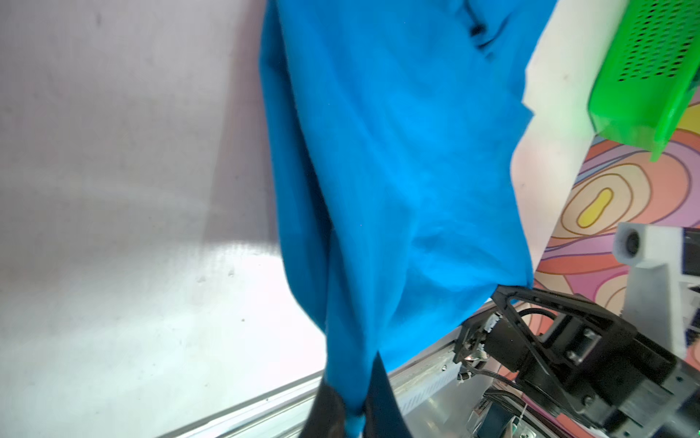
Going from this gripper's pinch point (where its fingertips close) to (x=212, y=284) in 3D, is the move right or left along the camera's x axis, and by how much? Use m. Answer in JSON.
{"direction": "left", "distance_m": 0.066}

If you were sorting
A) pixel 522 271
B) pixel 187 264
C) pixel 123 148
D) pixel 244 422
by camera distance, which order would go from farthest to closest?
pixel 522 271 → pixel 244 422 → pixel 187 264 → pixel 123 148

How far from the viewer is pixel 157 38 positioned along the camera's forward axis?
0.259 ft

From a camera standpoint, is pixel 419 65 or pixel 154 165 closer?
pixel 154 165

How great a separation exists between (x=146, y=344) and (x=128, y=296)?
2.5 cm

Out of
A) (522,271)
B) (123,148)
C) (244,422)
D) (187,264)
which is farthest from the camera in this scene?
(522,271)

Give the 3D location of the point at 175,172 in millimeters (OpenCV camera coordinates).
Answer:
(-67, -15, 94)

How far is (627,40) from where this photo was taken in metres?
0.366

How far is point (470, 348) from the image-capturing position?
1.251 feet

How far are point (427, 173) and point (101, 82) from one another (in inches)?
5.64

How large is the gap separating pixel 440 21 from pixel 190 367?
204mm

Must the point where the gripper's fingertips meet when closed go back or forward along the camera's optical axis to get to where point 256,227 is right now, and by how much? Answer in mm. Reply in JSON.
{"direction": "forward", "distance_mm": 27}

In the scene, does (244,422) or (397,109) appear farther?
(244,422)

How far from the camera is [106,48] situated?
0.073 metres

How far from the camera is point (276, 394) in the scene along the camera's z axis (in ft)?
0.557

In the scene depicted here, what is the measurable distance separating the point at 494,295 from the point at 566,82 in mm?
299

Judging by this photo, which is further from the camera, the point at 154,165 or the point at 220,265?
the point at 220,265

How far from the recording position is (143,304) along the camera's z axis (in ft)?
0.336

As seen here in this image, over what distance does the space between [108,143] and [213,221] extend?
4.2 centimetres

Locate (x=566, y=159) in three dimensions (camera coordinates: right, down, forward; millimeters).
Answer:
(381, -92, 435)

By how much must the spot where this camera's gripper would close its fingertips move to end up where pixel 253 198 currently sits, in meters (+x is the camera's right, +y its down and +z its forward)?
(-0.045, -0.058, 0.022)

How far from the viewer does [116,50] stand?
75mm

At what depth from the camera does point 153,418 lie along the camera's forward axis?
0.396 feet

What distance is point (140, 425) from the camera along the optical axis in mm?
118

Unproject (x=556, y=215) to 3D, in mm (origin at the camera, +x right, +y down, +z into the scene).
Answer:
(443, 1, 530)

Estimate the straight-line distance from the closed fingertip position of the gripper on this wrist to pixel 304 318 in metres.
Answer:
0.077

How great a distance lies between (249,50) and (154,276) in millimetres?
93
